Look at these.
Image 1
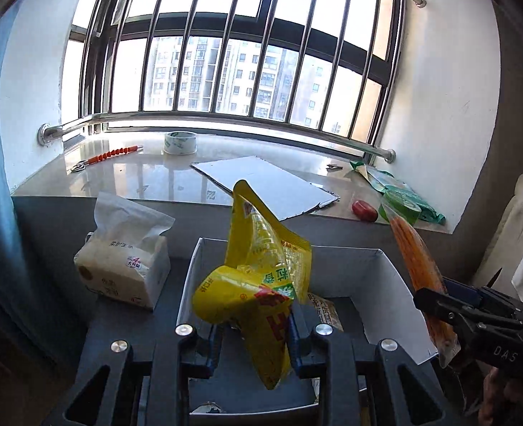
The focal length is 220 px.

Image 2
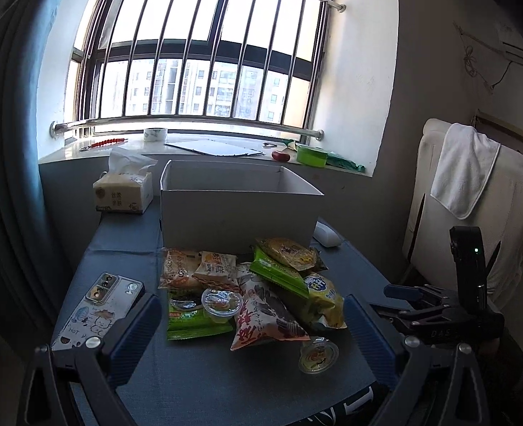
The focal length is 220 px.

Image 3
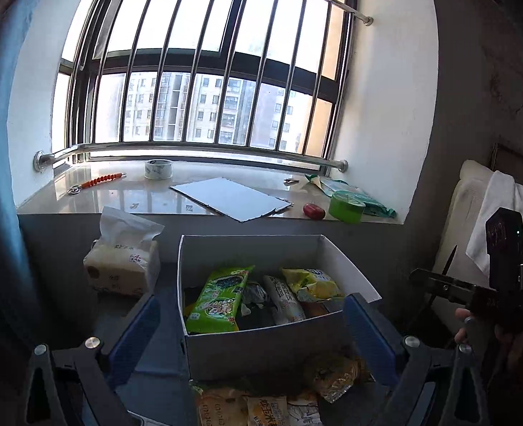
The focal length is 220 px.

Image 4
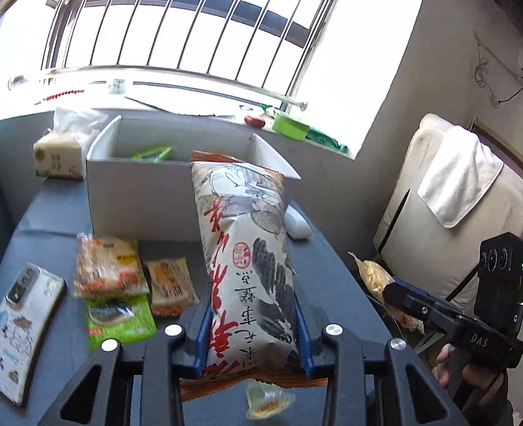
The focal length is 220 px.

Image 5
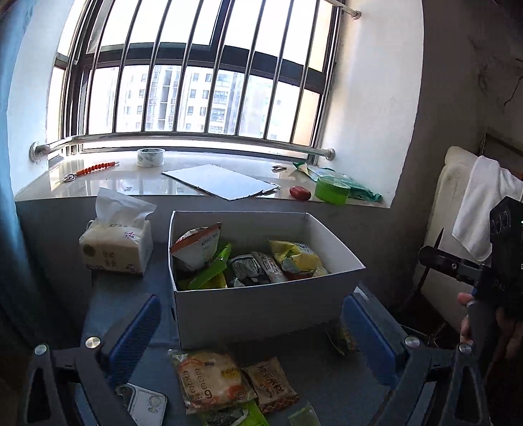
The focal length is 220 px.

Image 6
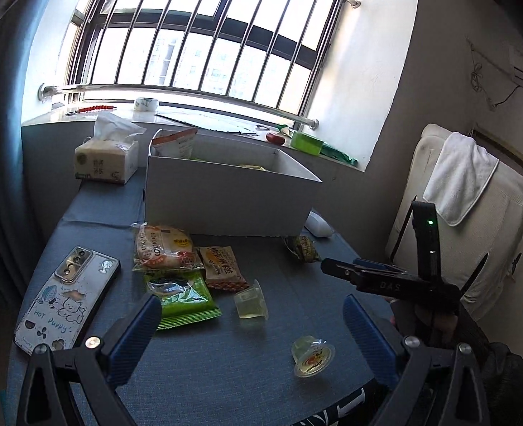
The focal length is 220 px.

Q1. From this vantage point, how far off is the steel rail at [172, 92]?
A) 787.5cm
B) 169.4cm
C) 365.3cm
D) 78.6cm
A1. D

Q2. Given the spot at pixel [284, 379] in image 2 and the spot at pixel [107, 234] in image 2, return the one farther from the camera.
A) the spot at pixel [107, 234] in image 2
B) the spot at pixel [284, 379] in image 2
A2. A

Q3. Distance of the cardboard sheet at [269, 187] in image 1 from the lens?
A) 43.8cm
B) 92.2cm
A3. A

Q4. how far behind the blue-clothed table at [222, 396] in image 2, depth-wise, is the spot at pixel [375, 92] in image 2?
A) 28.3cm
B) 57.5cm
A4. B

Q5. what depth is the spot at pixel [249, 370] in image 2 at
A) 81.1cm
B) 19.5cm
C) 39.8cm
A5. B

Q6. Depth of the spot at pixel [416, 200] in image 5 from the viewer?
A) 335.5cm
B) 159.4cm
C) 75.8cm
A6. C

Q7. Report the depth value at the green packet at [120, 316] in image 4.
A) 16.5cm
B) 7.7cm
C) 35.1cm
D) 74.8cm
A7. A

